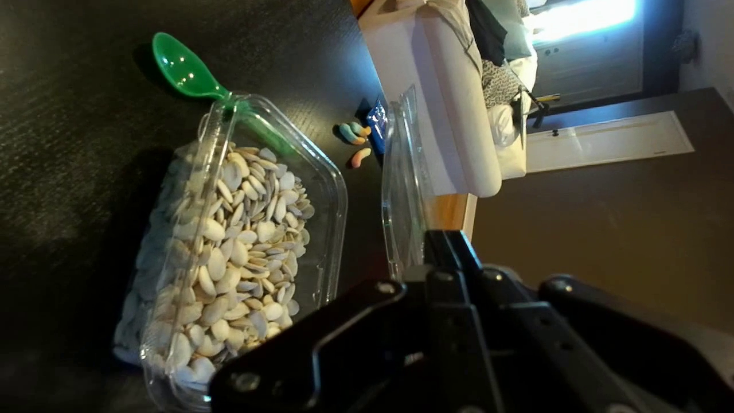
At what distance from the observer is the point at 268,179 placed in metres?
0.303

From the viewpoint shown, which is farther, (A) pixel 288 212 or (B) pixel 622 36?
(B) pixel 622 36

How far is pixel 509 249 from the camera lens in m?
4.051

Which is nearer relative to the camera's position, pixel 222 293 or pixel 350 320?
pixel 350 320

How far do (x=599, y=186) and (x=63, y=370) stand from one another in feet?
15.101

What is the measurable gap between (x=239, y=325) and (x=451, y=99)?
1.919 m

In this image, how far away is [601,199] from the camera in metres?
3.998

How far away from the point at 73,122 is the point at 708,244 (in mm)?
4226

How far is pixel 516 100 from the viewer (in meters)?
2.371

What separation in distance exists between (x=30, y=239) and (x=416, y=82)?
2000 millimetres

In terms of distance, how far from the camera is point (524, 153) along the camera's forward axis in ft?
8.576

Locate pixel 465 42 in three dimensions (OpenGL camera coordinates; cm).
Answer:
(42.6, 74.2, -187.6)

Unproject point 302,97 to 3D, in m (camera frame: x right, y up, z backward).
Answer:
(-0.069, 0.113, -0.428)

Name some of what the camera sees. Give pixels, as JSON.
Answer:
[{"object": "lid", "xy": [399, 201]}]

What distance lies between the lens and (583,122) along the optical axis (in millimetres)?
4799

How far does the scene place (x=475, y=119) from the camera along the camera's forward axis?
2091mm

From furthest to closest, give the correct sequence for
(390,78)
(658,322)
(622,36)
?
(622,36), (390,78), (658,322)

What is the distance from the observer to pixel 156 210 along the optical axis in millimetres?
260
